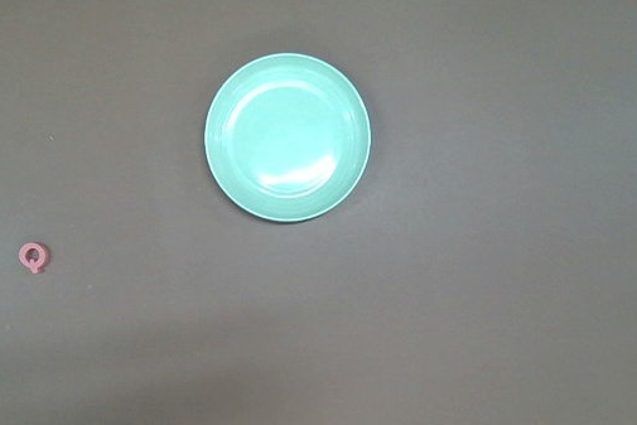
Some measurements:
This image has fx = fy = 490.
The real-world width of the green plate @ 286,129 is close to 19.9 centimetres.
